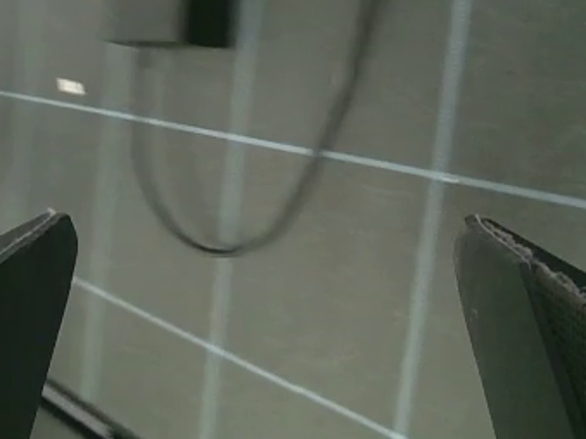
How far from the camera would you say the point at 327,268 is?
0.304 metres

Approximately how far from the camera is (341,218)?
29.7 centimetres

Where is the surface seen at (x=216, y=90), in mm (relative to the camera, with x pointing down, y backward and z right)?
(-65, -338, -39)

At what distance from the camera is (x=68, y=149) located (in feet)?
1.398

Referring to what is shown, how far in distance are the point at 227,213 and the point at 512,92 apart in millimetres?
154

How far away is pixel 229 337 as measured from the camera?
1.136 ft

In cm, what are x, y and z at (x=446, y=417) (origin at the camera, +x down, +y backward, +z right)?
(7.6, -27.3, 6.0)

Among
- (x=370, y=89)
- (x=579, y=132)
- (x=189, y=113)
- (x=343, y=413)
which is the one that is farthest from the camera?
(x=189, y=113)

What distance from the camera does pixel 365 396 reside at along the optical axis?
0.297 meters

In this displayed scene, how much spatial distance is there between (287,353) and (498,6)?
7.04 inches

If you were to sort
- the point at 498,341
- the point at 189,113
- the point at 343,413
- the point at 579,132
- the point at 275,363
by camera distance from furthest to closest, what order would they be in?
1. the point at 189,113
2. the point at 275,363
3. the point at 343,413
4. the point at 579,132
5. the point at 498,341

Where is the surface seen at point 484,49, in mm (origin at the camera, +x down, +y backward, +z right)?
(-63, -248, 71)

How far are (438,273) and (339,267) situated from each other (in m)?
0.047

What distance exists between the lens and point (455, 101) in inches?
10.16

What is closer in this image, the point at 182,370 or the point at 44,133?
the point at 182,370

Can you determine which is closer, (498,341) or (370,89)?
(498,341)

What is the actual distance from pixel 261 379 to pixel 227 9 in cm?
18.0

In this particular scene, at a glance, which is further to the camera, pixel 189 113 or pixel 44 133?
pixel 44 133

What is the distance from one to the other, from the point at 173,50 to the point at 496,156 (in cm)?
18.8

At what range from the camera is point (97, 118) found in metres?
0.404

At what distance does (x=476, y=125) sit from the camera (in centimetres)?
25.4

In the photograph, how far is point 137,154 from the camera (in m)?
0.383
